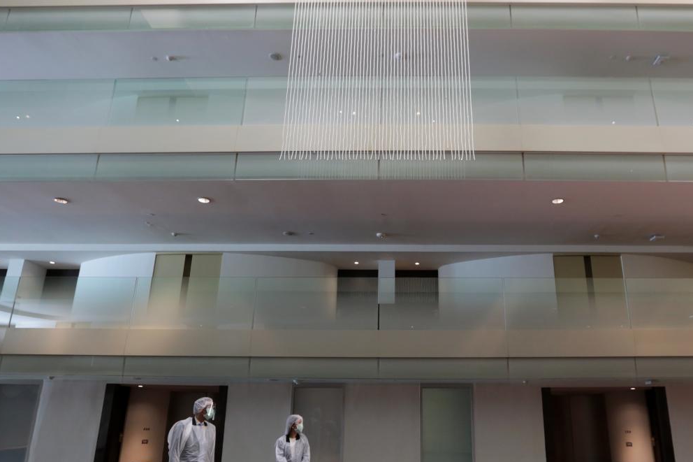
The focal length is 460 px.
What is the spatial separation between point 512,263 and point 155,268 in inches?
290

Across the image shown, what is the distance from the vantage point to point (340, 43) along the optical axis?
22.1 ft

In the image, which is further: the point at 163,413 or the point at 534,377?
the point at 163,413

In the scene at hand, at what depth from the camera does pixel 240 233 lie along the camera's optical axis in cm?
929

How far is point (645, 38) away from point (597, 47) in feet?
2.46

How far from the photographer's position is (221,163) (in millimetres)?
7434

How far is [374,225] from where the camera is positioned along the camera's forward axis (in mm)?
8566

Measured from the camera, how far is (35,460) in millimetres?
9627

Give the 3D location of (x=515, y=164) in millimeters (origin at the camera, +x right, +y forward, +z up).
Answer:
(2527, 6700, 971)

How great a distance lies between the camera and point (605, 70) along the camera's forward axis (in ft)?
26.9

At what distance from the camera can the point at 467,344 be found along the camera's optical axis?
7591 mm

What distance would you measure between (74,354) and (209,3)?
6.39m

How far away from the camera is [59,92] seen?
27.4ft

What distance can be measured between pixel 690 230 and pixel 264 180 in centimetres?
760

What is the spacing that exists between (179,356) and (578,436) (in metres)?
9.22

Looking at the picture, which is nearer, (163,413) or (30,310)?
(30,310)

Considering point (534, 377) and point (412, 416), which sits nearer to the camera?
point (534, 377)

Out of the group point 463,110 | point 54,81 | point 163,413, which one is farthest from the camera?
point 163,413

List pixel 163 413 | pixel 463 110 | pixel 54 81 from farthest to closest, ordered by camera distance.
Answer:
pixel 163 413
pixel 54 81
pixel 463 110

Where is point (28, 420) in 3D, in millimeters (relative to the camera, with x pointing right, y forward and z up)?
(-6336, 9990, -3887)

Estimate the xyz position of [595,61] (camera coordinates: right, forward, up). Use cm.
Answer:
(445, 805, 300)

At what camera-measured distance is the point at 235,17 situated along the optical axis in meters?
8.26

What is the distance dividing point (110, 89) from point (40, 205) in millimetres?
2323
